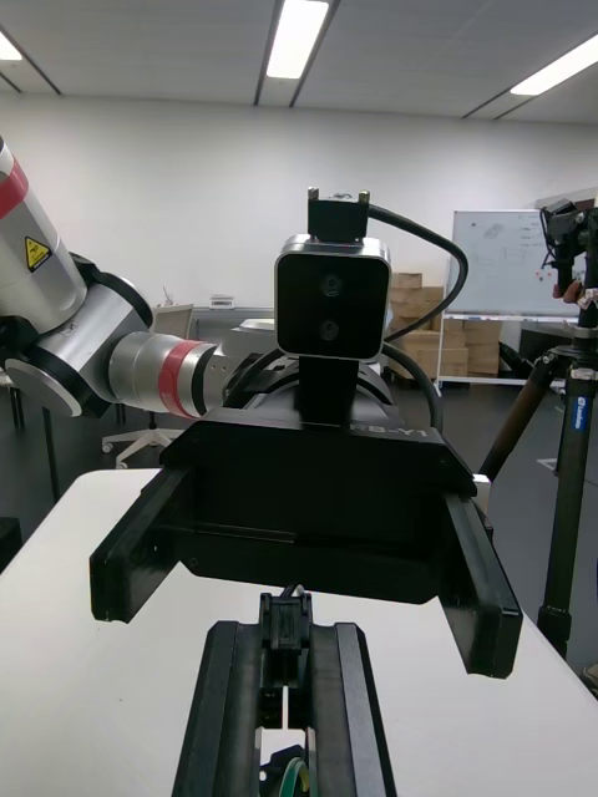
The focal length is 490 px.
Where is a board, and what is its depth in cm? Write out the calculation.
Location: (505, 258)
Edges: (513, 314), (515, 211)
Apparent span = sqrt((515 - 513)**2 + (314 - 211)**2) = 103 px
Real span ~ 92.2 cm
Distance from the camera = focal length * real span / apparent span = 490 * 92.2 / 103 = 438.6 cm
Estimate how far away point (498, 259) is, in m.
4.444
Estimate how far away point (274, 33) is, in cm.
345.9
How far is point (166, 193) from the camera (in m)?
4.746
